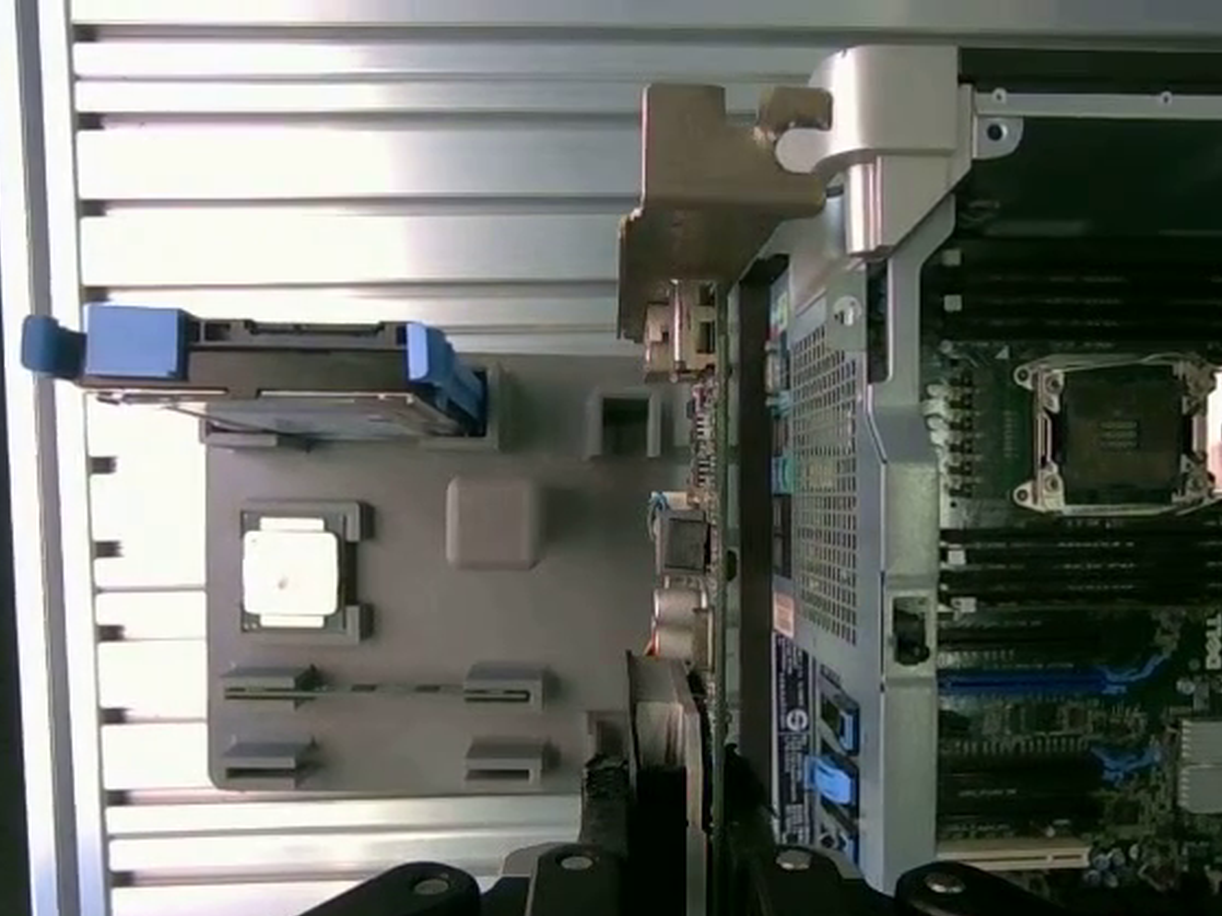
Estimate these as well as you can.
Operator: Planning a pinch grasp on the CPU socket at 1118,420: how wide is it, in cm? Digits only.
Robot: 8.0
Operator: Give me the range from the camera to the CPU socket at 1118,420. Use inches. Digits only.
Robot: 15.8
